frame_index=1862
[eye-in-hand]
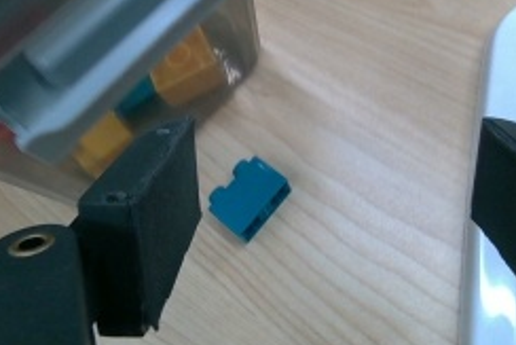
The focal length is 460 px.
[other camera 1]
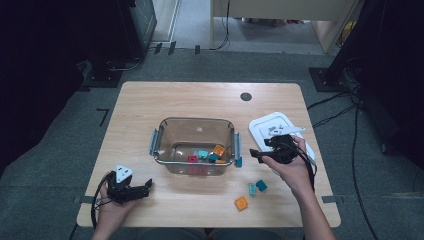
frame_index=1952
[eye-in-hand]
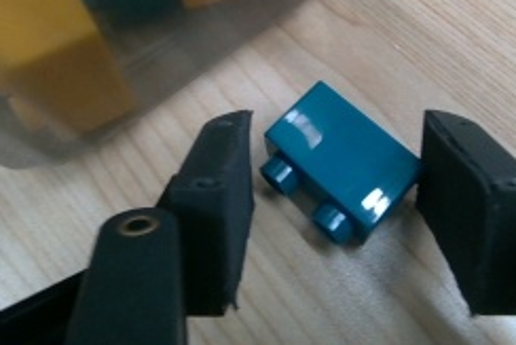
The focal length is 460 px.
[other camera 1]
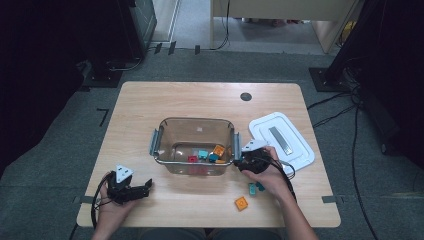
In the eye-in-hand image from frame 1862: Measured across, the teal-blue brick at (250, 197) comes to 3.2 cm.
